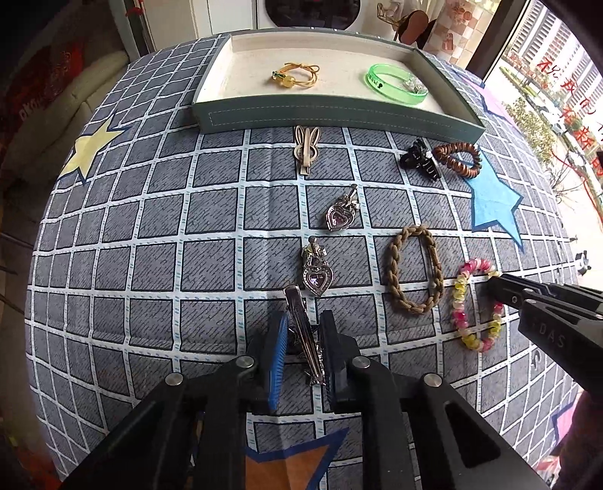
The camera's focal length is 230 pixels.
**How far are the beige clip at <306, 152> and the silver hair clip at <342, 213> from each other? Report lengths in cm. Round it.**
6 cm

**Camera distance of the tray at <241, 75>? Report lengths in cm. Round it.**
21 cm

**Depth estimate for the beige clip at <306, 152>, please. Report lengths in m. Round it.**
0.17 m

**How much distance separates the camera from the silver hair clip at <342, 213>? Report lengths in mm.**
153 mm

